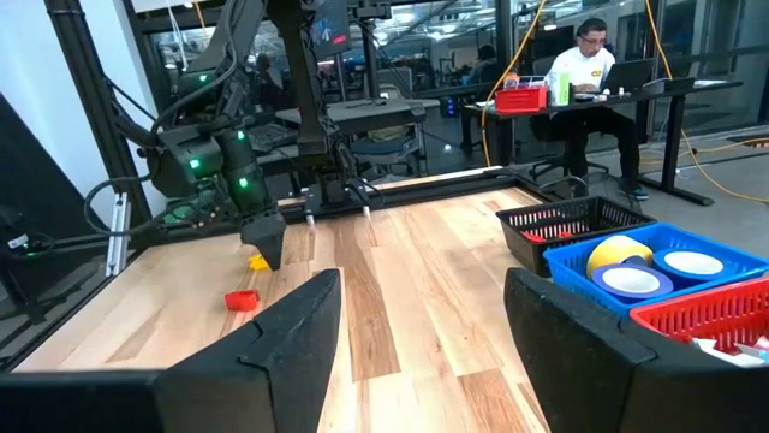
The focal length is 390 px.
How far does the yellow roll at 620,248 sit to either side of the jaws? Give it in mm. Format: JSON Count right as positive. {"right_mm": 215}
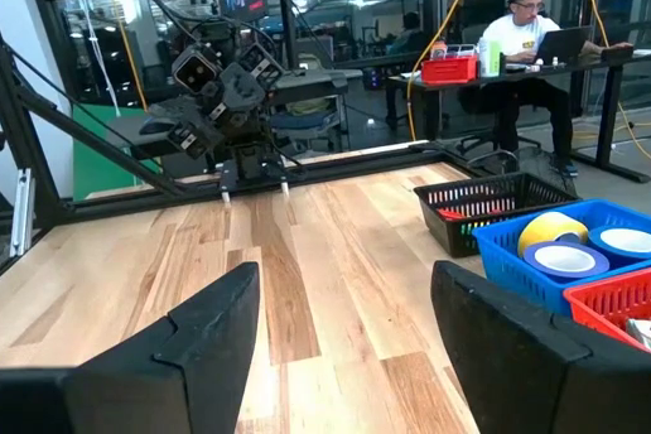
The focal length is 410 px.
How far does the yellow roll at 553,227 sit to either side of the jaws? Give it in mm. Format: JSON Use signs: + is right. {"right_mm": 212}
